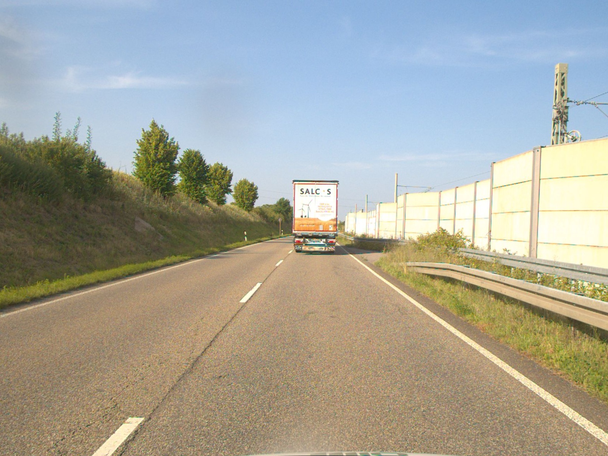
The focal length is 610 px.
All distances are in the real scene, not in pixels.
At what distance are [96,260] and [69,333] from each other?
1532cm

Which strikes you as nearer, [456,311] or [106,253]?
[456,311]

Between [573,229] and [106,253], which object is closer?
[573,229]

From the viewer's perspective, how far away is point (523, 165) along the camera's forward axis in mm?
21550

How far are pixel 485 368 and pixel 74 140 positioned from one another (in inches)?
1166

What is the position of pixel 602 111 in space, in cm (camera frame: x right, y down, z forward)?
(1128, -417, 2274)

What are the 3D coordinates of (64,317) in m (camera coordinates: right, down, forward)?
(-3.94, 1.40, 10.28)

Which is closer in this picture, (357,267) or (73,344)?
(73,344)

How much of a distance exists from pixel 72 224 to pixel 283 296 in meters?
15.2

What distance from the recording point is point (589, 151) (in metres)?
18.3

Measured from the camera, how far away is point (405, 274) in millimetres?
18192

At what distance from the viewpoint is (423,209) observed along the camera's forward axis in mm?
47365

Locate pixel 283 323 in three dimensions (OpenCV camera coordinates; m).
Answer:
(-0.33, 1.46, 9.84)

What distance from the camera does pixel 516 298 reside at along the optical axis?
11113 mm

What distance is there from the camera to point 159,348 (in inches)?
306

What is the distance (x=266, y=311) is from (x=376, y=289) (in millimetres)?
4839

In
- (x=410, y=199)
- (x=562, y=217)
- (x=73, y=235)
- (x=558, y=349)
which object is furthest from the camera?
(x=410, y=199)

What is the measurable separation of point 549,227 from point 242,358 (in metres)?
15.2

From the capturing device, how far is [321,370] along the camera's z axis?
6.67 m

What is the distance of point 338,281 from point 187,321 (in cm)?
838

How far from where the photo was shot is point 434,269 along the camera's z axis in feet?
53.3

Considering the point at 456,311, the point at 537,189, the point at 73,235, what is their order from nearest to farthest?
the point at 456,311, the point at 537,189, the point at 73,235

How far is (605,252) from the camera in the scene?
17.6m
